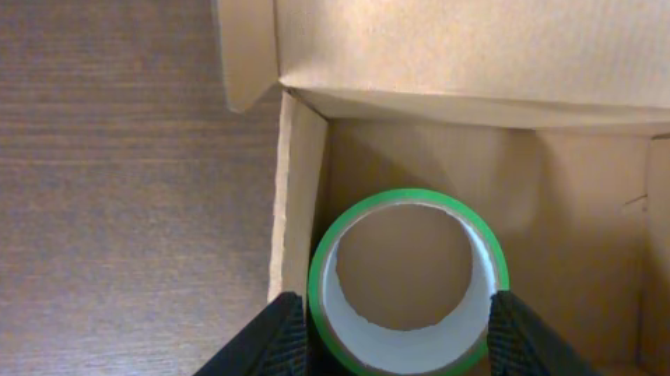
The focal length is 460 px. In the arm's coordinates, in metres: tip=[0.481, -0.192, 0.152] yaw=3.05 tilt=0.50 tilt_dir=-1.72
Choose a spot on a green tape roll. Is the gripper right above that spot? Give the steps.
Green tape roll: at (403, 358)
Spot straight below the gripper: (391, 226)
Error right in the picture ≈ 0.006 m
Error up in the picture ≈ -0.058 m
Picture right, in the arm's axes = (cos(yaw), sin(yaw)) = (cos(3.05), sin(3.05)) = (-0.996, 0.091)
Picture up, in the arm's axes = (-sin(yaw), cos(yaw)) = (-0.091, -0.996)
Move = error right × picture right + error up × picture up = 0.006 × (-0.996, 0.091) + (-0.058) × (-0.091, -0.996) = (-0.001, 0.058) m
New position = tip + move = (0.481, -0.192) + (-0.001, 0.058) = (0.480, -0.134) m
Length of the move = √((-0.001)² + 0.058²) = 0.058 m
Lined up (within 0.02 m)? 0.058 ≥ 0.02, so no
